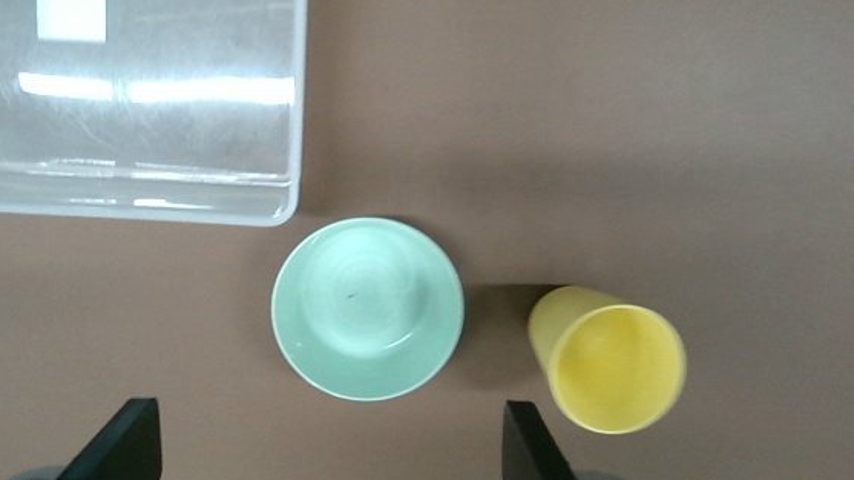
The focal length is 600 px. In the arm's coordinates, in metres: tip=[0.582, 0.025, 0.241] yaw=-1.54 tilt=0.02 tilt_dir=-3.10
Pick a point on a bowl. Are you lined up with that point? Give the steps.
Bowl: at (367, 309)
Where the gripper would land: (353, 264)
Gap right in the picture ~ 0.009 m
Gap up in the picture ~ -0.032 m
Picture right, in the arm's axes = (cos(yaw), sin(yaw)) = (cos(-1.54), sin(-1.54)) = (0.031, -1.000)
Picture up, in the arm's axes = (-sin(yaw), cos(yaw)) = (1.000, 0.031)
Move = gap right * picture right + gap up * picture up = 0.009 * (0.031, -1.000) + (-0.032) * (1.000, 0.031) = (-0.032, -0.010) m
New position = tip + move = (0.582, 0.025) + (-0.032, -0.010) = (0.550, 0.015) m
Length of the move = sqrt((-0.032)**2 + (-0.010)**2) = 0.034 m
Lined up (within 0.02 m)? 0.034 >= 0.02, so no
